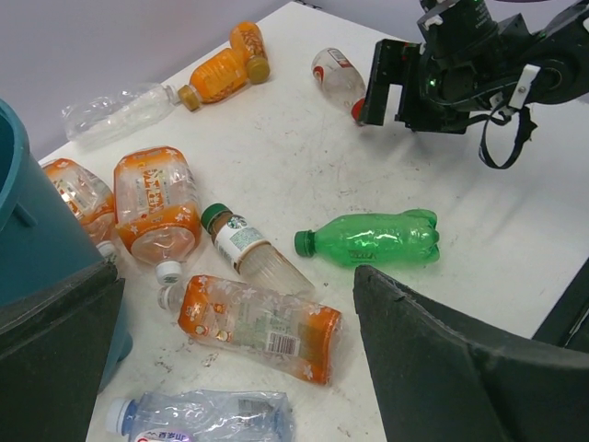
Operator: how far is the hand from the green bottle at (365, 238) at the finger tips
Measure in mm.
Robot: about 322 mm
